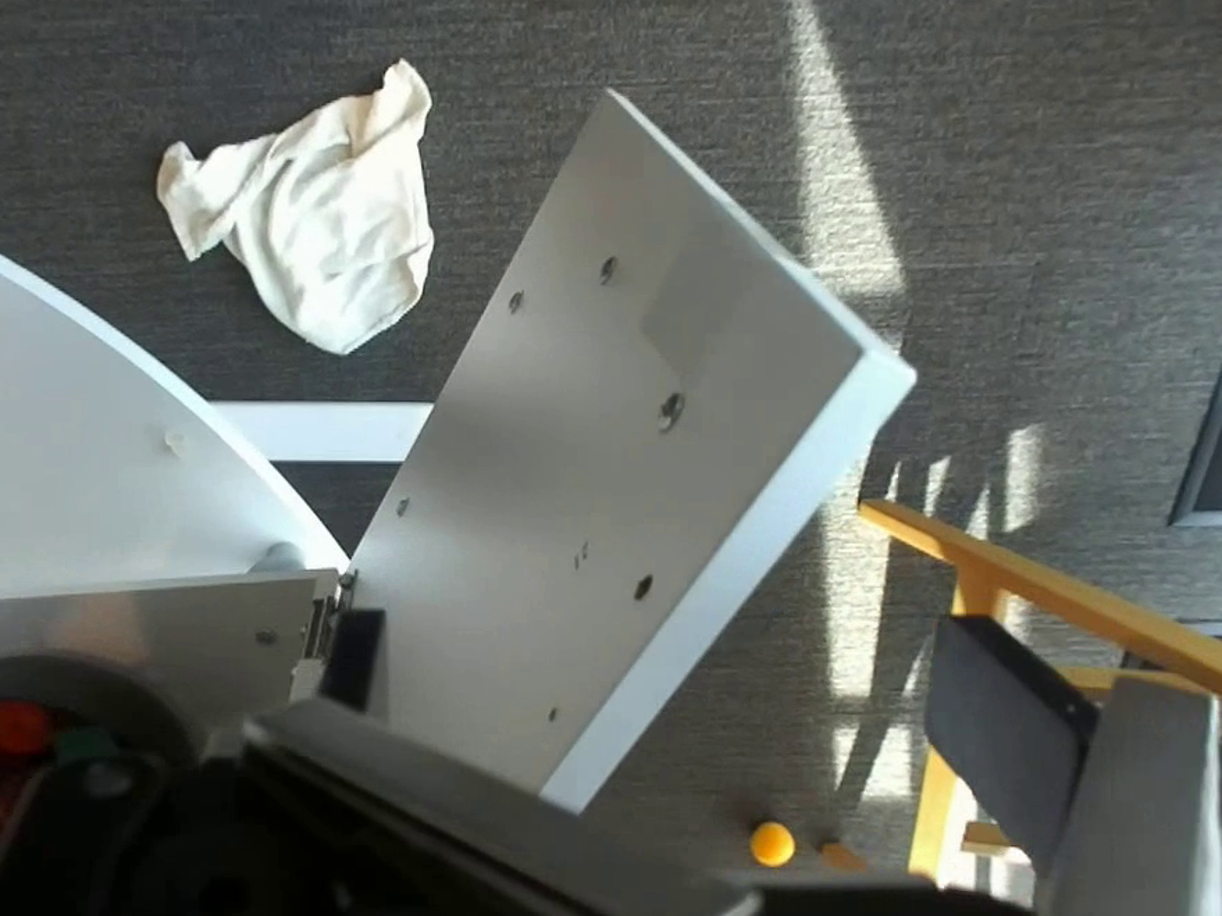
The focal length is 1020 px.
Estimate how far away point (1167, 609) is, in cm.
175.9
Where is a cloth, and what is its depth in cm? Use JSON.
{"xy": [307, 199], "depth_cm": 127.1}
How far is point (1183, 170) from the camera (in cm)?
137.6
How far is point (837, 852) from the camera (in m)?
2.032
